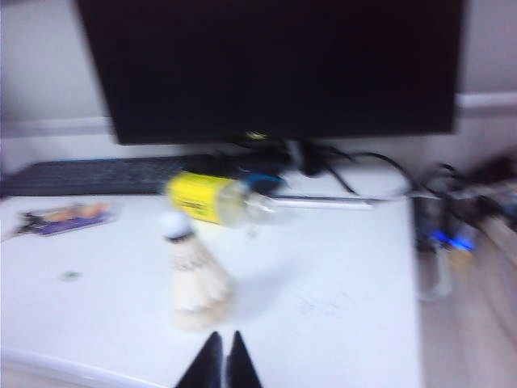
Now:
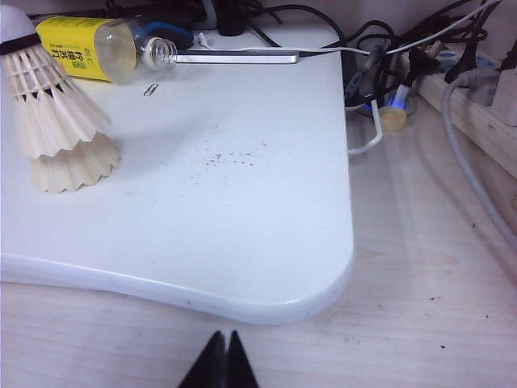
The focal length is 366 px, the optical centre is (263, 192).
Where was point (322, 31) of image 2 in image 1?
[391, 172]
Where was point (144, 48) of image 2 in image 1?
[249, 202]
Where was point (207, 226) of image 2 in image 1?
[303, 373]
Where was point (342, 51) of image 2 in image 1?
[412, 198]
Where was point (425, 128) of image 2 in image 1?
[492, 270]
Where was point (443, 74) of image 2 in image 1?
[507, 220]
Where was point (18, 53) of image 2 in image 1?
[182, 242]
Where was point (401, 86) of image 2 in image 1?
[467, 226]
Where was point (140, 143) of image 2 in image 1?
[248, 287]
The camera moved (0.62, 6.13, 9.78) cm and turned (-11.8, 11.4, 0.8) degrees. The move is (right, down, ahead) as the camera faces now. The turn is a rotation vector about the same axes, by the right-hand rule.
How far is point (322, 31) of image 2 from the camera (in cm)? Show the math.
In image 1: (391, 172)
Lens distortion: small
Without the rotation = (391, 172) rotated by (11.8, -11.4, -0.8) degrees = (315, 96)
Disparity in y = 96 - 31 = 65 px
Pixels from centre = 96 - 192 = -96 px
Depth = (focal length * move down - pixels from centre * move ahead) / disparity = (366 * 6.13 - (-96) * 9.78) / 65 = (2243.58 - (-938.88)) / 65 = 3182.46 / 65 = 49.0 cm
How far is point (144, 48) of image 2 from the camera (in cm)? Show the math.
In image 1: (249, 202)
Lens distortion: small
Without the rotation = (249, 202) rotated by (11.8, -11.4, -0.8) degrees = (173, 126)
Disparity in y = 126 - 48 = 78 px
Pixels from centre = 126 - 192 = -66 px
Depth = (focal length * move down - pixels from centre * move ahead) / disparity = (366 * 6.13 - (-66) * 9.78) / 78 = (2243.58 - (-645.48)) / 78 = 2889.06 / 78 = 37.0 cm
